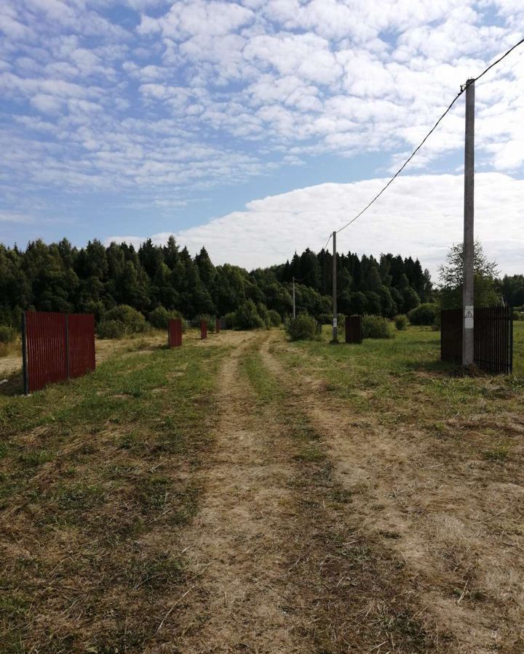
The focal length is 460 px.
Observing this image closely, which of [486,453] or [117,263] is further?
[117,263]

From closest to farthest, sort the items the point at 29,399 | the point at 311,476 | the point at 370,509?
the point at 370,509 → the point at 311,476 → the point at 29,399

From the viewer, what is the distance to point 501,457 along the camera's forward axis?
5285 millimetres

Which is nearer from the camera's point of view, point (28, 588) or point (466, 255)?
point (28, 588)

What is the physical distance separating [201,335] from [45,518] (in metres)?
33.3

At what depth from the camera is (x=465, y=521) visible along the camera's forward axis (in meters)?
3.73

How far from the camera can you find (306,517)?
3846 mm

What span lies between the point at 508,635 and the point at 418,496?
1.88m

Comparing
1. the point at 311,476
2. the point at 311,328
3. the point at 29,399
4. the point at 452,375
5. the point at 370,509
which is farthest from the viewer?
the point at 311,328

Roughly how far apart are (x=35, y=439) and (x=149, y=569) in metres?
4.16

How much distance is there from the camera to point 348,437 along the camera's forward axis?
21.0 ft

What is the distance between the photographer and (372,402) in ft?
28.7

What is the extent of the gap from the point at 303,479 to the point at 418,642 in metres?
2.41

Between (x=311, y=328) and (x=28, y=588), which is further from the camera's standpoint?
(x=311, y=328)

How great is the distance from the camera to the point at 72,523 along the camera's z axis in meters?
3.84

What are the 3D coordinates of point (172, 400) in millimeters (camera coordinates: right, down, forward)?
(-1772, 1468, 9188)

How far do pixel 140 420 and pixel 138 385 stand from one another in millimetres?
3662

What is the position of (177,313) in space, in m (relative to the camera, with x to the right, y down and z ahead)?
(-9.93, -1.59, 54.62)

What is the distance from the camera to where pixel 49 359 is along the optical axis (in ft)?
37.7

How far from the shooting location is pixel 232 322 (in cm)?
5447

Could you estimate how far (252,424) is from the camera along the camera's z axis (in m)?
7.26

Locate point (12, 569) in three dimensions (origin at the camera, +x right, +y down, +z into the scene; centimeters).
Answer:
(-170, 165, 314)

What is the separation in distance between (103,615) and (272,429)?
4339 millimetres
